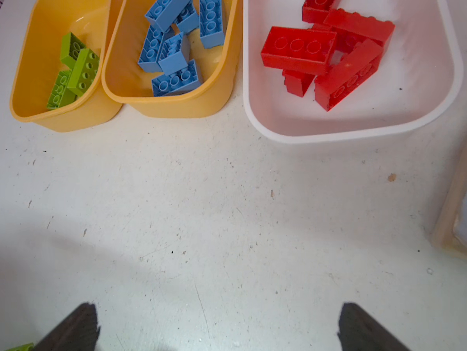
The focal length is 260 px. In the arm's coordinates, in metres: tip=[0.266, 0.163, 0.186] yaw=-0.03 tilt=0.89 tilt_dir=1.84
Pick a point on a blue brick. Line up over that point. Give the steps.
Blue brick: at (163, 13)
Going straight down, the gripper lands at: (276, 291)
Gap right in the image ~ -0.108 m
Gap up in the image ~ 0.311 m
Image right, in the arm's axes = (cos(yaw), sin(yaw)) = (cos(-0.03), sin(-0.03)) = (1.000, -0.030)
Image up, in the arm's axes = (-sin(yaw), cos(yaw)) = (0.030, 1.000)
Move = gap right * image right + gap up * image up = -0.108 * (1.000, -0.030) + 0.311 * (0.030, 1.000) = (-0.099, 0.314) m
Target = tip + move = (0.266, 0.163) + (-0.099, 0.314) = (0.167, 0.477) m
Distance to move = sqrt((-0.099)**2 + 0.314**2) = 0.329 m
Lined up before moving (within 0.02 m)? 0.329 >= 0.02, so no
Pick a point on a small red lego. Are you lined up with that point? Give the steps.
Small red lego: at (295, 49)
Going straight down, the gripper lands at: (276, 291)
Gap right in the image ~ 0.045 m
Gap up in the image ~ 0.203 m
Image right, in the arm's axes = (cos(yaw), sin(yaw)) = (cos(-0.03), sin(-0.03)) = (1.000, -0.030)
Image up, in the arm's axes = (-sin(yaw), cos(yaw)) = (0.030, 1.000)
Move = gap right * image right + gap up * image up = 0.045 * (1.000, -0.030) + 0.203 * (0.030, 1.000) = (0.051, 0.202) m
Target = tip + move = (0.266, 0.163) + (0.051, 0.202) = (0.317, 0.365) m
Distance to move = sqrt(0.051**2 + 0.202**2) = 0.208 m
Lined up (within 0.02 m)? 0.208 >= 0.02, so no
